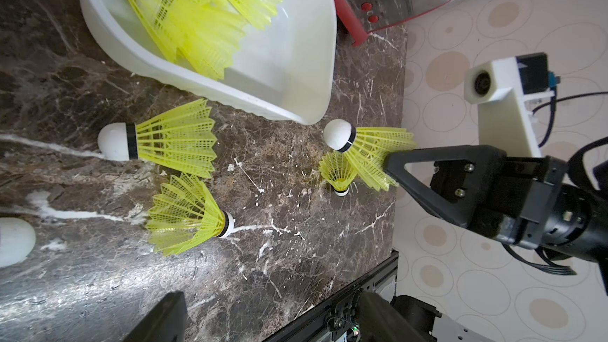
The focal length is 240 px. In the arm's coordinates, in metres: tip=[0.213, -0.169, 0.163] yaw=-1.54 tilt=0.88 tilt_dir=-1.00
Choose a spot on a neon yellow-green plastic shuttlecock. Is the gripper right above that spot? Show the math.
Neon yellow-green plastic shuttlecock: pixel (187, 217)
Where the gripper would land: (141, 224)
Error right in the image ≈ 0.040 m
Error up in the image ≈ 0.000 m
Image right, in the arm's axes = (cos(yaw), sin(yaw)) = (cos(-1.54), sin(-1.54)) = (0.031, -1.000)
Image up, in the arm's axes = (-sin(yaw), cos(yaw)) = (1.000, 0.031)
Move = error right × image right + error up × image up = 0.040 × (0.031, -1.000) + 0.000 × (1.000, 0.031) = (0.001, -0.040) m
Target = tip + move = (0.213, -0.169) + (0.001, -0.040) = (0.214, -0.209) m
Length of the move = √(0.001² + (-0.040)²) = 0.040 m
Lined up (within 0.02 m)? 0.040 ≥ 0.02, so no
